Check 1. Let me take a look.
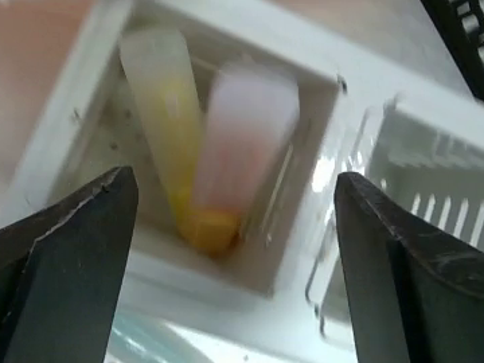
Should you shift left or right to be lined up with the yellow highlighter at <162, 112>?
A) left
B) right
A)
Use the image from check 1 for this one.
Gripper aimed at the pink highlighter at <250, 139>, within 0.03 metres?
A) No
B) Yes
B)
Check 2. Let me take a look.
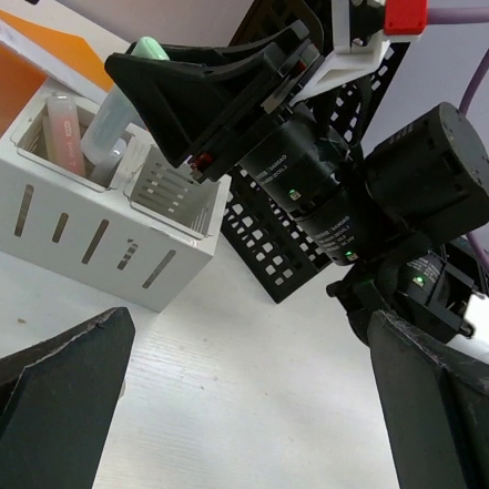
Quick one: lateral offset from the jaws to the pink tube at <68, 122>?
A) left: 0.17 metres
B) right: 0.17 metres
A)
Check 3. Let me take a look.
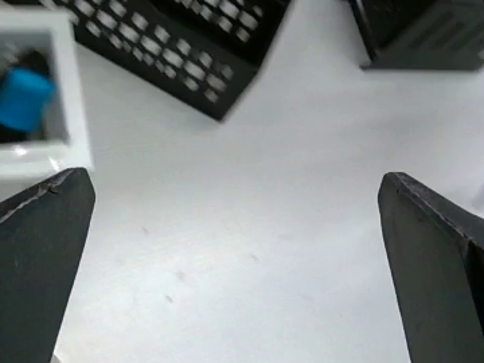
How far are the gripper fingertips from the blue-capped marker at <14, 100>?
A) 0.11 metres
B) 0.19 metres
B)
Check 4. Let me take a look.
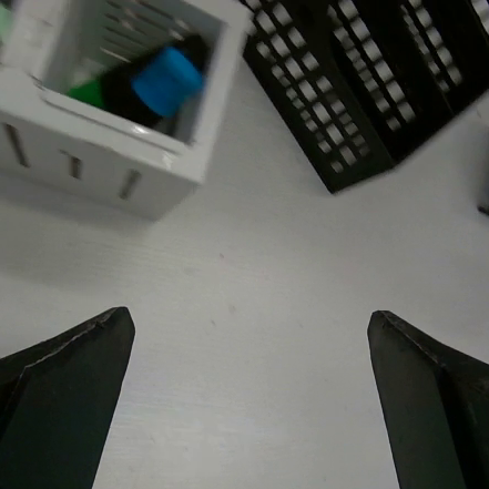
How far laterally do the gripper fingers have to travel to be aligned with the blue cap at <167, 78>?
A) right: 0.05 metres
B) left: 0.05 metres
B)
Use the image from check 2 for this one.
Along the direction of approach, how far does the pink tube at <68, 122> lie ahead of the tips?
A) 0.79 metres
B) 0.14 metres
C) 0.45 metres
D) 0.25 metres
D)
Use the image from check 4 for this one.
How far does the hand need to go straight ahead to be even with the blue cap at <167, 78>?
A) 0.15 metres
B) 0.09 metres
A)
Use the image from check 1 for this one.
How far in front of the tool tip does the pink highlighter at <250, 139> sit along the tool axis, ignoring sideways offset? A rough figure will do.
0.03 metres
